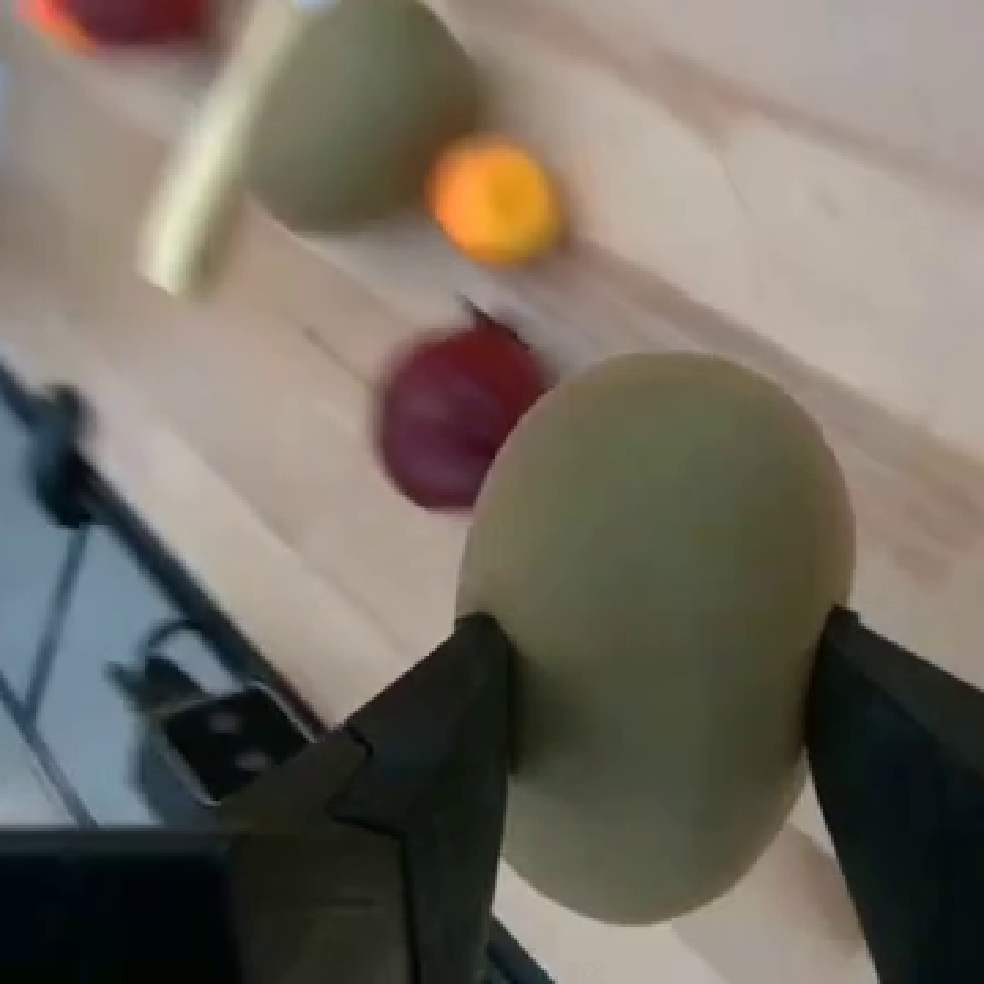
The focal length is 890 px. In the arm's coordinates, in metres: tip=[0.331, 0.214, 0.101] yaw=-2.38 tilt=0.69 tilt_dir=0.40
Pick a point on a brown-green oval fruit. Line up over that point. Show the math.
Brown-green oval fruit: pixel (657, 627)
Spot straight below the gripper: (649, 645)
Gap right in the image ~ 0.009 m
Gap up in the image ~ 0.007 m
Image right, in the arm's axes = (cos(yaw), sin(yaw)) = (cos(-2.38), sin(-2.38)) = (-0.724, -0.690)
Image up, in the arm's axes = (-sin(yaw), cos(yaw)) = (0.690, -0.724)
Move = gap right * image right + gap up * image up = 0.009 * (-0.724, -0.690) + 0.007 * (0.690, -0.724) = (-0.002, -0.011) m
New position = tip + move = (0.331, 0.214) + (-0.002, -0.011) = (0.329, 0.203) m
Distance to move = sqrt((-0.002)**2 + (-0.011)**2) = 0.011 m
Already lined up (within 0.02 m)? 0.011 < 0.02, so yes
